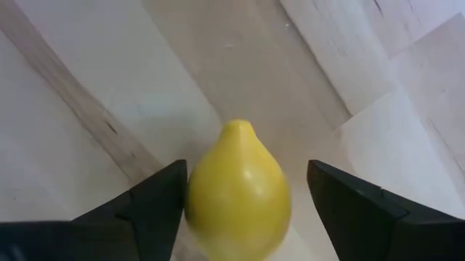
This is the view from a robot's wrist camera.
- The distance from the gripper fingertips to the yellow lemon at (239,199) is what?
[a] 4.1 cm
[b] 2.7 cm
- b
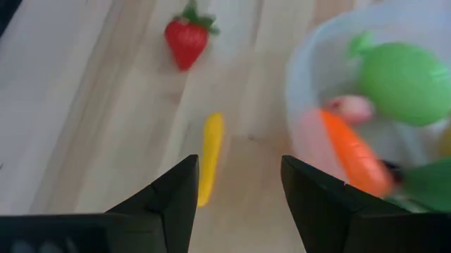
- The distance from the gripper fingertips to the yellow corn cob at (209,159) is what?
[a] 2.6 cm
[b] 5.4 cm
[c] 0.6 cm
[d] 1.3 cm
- b
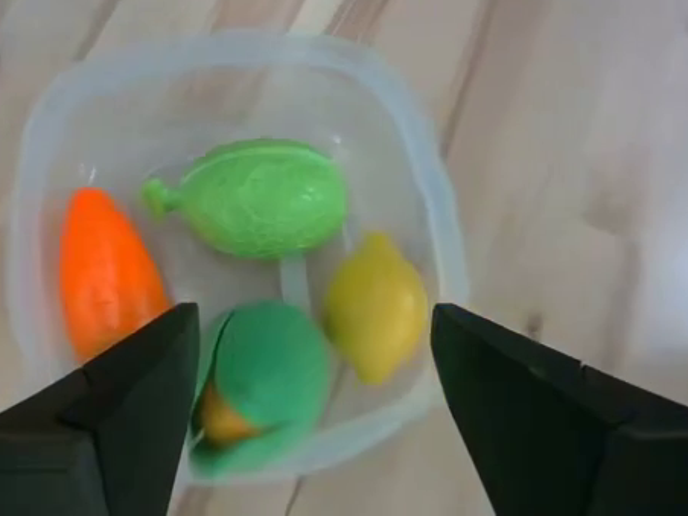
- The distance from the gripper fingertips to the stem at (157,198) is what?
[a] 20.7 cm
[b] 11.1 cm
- b
